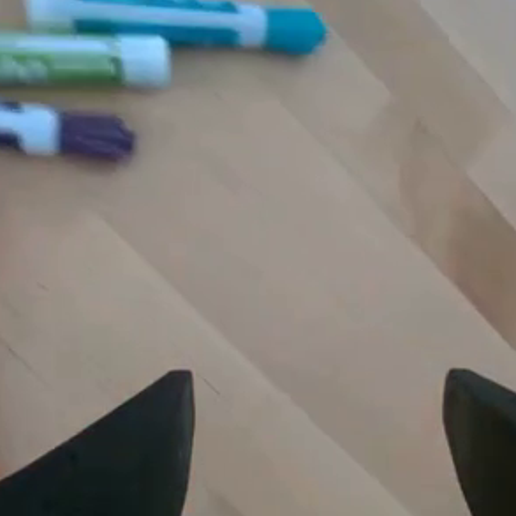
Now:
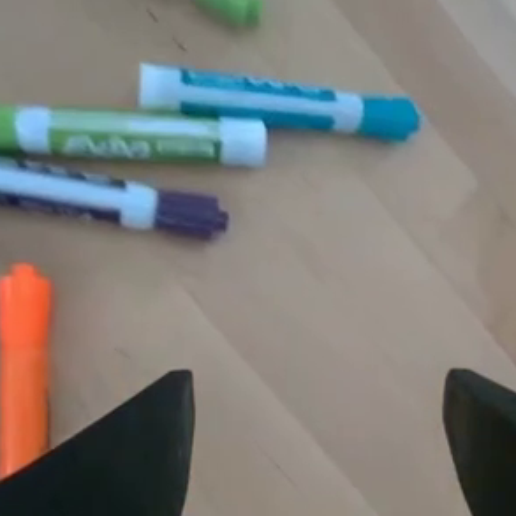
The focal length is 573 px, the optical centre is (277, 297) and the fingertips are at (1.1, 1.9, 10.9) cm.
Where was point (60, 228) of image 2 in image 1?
out of view
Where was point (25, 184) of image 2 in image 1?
out of view
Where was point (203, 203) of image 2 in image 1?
[108, 124]
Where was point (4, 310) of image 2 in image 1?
out of view
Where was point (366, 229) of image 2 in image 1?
[280, 143]
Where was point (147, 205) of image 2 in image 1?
[47, 128]
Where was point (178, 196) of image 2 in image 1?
[81, 118]
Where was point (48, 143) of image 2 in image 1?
out of view
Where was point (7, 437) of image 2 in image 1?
out of view
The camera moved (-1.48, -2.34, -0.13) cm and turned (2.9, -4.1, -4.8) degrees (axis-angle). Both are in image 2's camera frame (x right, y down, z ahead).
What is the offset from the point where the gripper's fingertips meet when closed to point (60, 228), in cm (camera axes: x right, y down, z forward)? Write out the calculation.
In image 1: out of view, so can't triangulate
Estimated depth ~ 22.4 cm
Right of the camera = (x - centre x) * depth / focal length = (60 - 277) * 22.4 / 573 = -8.5 cm
Down from the camera = (y - centre y) * depth / focal length = (228 - 297) * 22.4 / 573 = -2.7 cm
From the fingertips = (right, down, depth) - fingertips = (-8.5, -2.7, 22.4) - (1.1, 1.9, 10.9) = (-9.6, -4.6, 11.5) cm
Would the fingertips close on that exact spot? no
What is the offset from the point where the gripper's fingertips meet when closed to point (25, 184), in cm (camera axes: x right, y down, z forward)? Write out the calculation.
In image 1: out of view, so can't triangulate
Estimated depth ~ 21.0 cm
Right of the camera = (x - centre x) * depth / focal length = (25 - 277) * 21.0 / 573 = -9.2 cm
Down from the camera = (y - centre y) * depth / focal length = (184 - 297) * 21.0 / 573 = -4.1 cm
From the fingertips = (right, down, depth) - fingertips = (-9.2, -4.1, 21.0) - (1.1, 1.9, 10.9) = (-10.3, -6.0, 10.1) cm
Would the fingertips close on that exact spot? no
